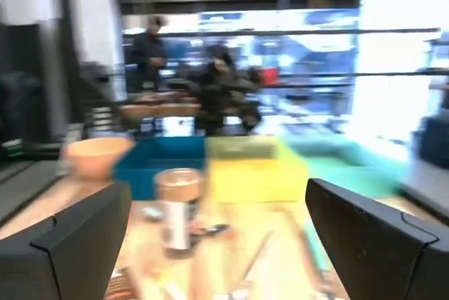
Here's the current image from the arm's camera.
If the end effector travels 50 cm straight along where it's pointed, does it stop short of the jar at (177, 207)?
Nope
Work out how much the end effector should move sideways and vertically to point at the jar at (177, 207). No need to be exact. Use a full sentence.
Aiming the tool tip at the jar at (177, 207) without moving forward requires 4 cm left and 14 cm down.
